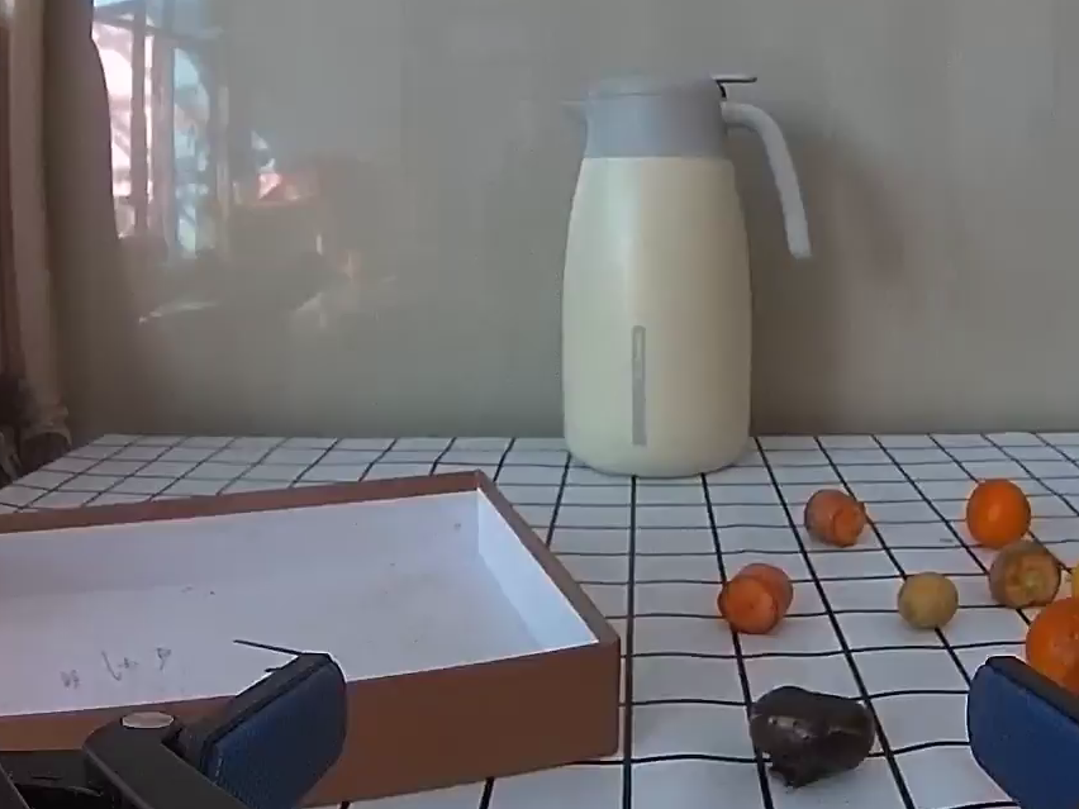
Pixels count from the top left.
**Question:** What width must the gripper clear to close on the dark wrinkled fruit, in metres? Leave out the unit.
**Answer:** 0.041

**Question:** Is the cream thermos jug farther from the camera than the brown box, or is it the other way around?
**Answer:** cream thermos jug

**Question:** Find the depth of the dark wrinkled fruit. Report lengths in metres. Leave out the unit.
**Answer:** 0.302

